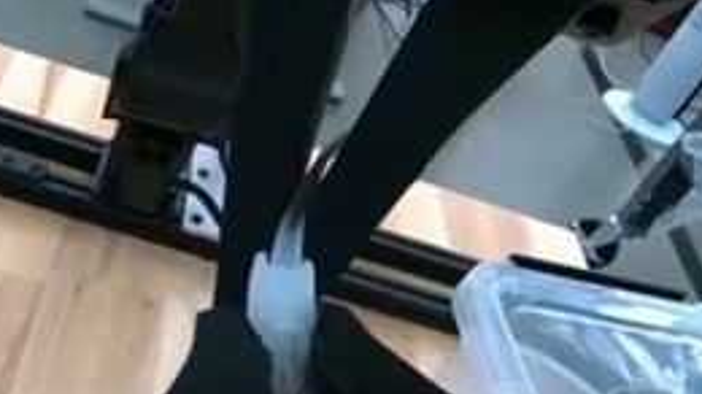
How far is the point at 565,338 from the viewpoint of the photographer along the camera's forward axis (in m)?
0.461

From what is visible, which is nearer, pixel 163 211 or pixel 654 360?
pixel 654 360

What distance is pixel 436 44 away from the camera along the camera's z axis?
122 mm

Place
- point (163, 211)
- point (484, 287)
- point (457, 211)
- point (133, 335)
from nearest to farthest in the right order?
1. point (484, 287)
2. point (133, 335)
3. point (163, 211)
4. point (457, 211)

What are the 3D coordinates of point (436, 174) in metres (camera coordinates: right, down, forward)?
(0.209, -0.060, 2.371)

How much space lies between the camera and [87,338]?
1.748 feet

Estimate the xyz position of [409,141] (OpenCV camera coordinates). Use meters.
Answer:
(0.007, -0.008, 0.125)

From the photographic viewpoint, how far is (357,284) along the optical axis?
66.2cm

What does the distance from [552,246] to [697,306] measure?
0.982 feet

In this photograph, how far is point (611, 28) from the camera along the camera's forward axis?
0.142m

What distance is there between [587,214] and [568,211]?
64 mm

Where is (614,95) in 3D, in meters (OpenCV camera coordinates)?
(0.859, -0.339, 3.148)

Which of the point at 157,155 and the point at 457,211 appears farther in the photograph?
the point at 457,211

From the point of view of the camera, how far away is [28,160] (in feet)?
1.966

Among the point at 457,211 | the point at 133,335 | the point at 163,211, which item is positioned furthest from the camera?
the point at 457,211

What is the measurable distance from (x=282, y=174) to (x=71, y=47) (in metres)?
2.083

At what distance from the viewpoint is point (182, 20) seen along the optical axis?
0.494 meters

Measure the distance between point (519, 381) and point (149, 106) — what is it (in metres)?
0.268

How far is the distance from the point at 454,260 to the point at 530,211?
1729 millimetres

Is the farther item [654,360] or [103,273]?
[103,273]

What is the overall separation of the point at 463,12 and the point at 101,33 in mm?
2167

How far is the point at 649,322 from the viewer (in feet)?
1.646

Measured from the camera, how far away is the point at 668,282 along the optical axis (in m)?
2.321
